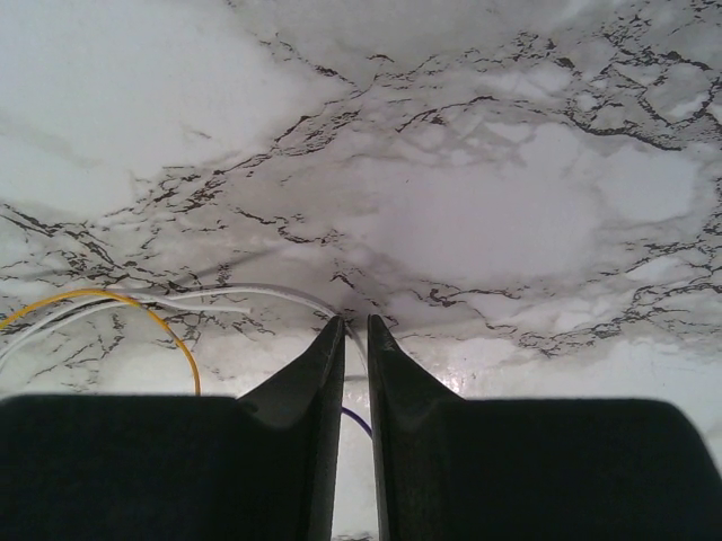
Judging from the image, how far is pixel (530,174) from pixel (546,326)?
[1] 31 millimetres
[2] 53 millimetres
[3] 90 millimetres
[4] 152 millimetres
[2]
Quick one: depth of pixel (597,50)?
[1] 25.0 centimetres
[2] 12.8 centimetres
[2]
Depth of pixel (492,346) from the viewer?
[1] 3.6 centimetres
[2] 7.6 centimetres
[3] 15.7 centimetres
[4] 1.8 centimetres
[3]
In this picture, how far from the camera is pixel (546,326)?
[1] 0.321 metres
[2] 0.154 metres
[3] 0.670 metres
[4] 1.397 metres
[2]
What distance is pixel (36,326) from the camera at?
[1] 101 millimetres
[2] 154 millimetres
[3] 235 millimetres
[2]
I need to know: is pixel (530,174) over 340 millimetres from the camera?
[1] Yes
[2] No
[2]
